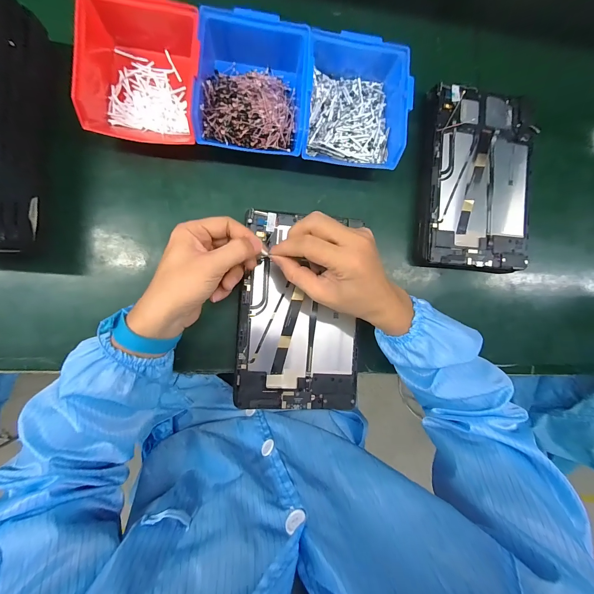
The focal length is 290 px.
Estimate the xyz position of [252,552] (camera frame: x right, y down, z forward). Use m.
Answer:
(-0.035, 0.202, 0.231)

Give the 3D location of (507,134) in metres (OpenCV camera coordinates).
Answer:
(0.293, -0.226, 0.404)

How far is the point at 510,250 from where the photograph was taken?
0.40 meters

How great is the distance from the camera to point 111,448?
0.29 metres

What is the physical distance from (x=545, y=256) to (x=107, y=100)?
63.2 centimetres

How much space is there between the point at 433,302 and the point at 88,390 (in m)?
0.42

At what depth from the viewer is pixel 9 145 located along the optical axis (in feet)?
0.92

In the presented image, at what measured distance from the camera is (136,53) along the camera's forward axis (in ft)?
1.17

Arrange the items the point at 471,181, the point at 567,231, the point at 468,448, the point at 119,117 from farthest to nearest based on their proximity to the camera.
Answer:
the point at 567,231
the point at 471,181
the point at 119,117
the point at 468,448

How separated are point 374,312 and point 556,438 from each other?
73.9 cm

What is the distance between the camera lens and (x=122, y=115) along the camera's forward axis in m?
0.35

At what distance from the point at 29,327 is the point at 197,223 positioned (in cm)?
24.3

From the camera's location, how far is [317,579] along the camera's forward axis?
0.22 meters

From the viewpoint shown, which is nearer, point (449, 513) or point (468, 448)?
point (449, 513)

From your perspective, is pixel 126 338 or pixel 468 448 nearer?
pixel 126 338

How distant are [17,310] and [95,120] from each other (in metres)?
0.23

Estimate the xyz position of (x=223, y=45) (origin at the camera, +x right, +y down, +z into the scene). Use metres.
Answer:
(-0.090, -0.307, 0.355)

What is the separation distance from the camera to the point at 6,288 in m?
0.33

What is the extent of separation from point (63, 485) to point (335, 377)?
29.0 centimetres

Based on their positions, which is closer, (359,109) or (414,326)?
(414,326)

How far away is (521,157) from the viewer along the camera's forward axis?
405 mm

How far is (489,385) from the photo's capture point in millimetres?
337

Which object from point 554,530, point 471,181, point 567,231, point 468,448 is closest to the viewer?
point 554,530
